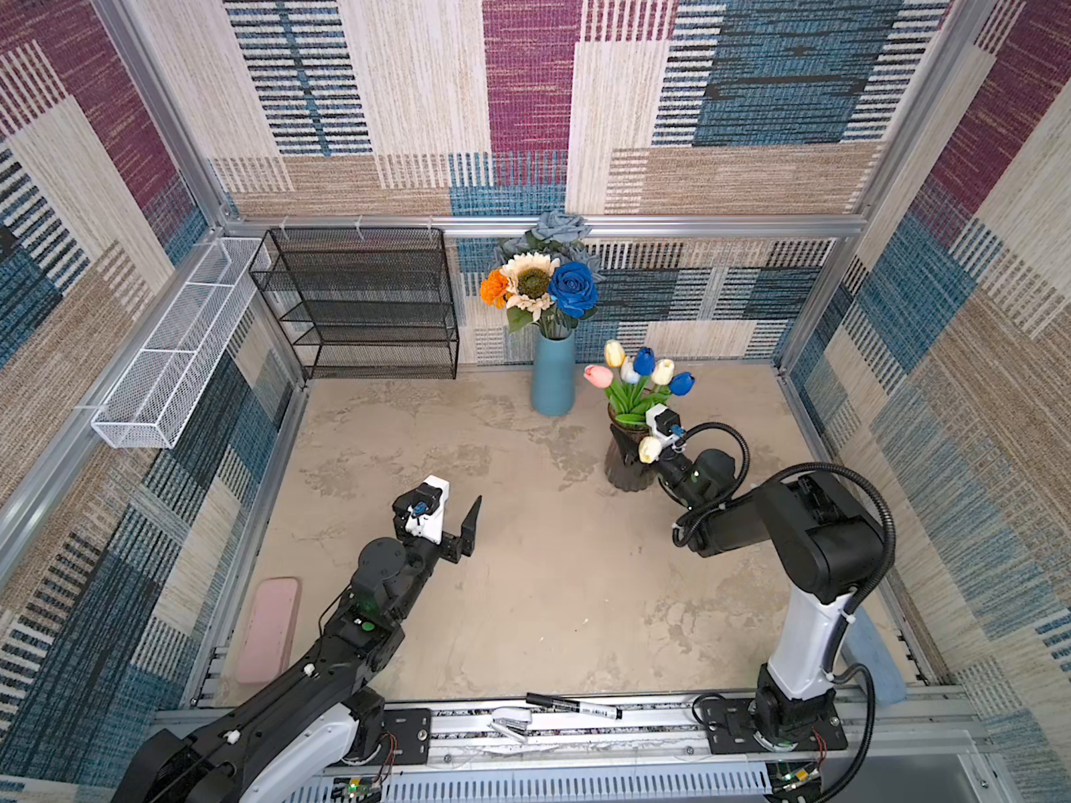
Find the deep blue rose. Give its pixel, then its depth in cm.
(575, 287), 70.6 cm
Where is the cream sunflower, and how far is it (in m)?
(529, 282), 0.780 m
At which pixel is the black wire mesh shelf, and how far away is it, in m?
(364, 304), 1.130 m
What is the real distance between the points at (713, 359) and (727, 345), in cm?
5.1
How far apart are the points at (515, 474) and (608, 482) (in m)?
0.19
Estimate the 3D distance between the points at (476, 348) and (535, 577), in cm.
57.7
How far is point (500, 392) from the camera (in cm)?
119.5
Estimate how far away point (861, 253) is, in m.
1.01
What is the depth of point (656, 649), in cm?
83.1
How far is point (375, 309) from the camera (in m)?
1.15
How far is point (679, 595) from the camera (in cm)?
88.5
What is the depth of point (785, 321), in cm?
120.5
